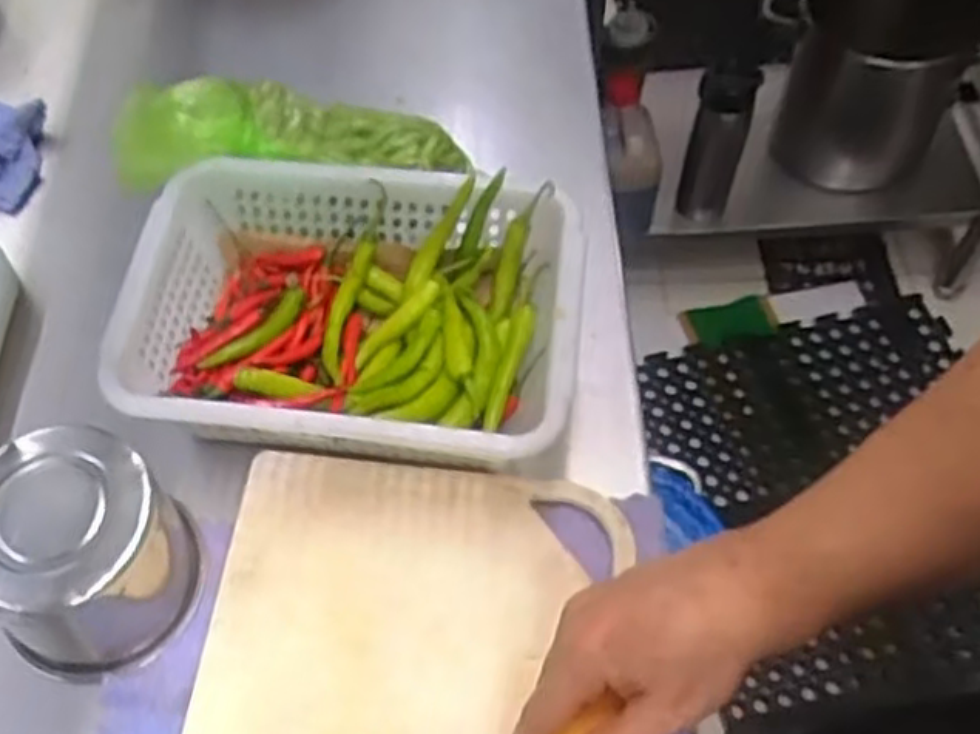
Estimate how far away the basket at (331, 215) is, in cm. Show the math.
Edges: (121, 282), (580, 336)
Actual span ≈ 28.4 cm
Apparent span = √((580 - 121)² + (336 - 282)²) = 462 px
Focal length ≈ 1010 px
Distance from the camera = focal length × actual span / apparent span = 1010 × 28.4 / 462 = 62.1 cm
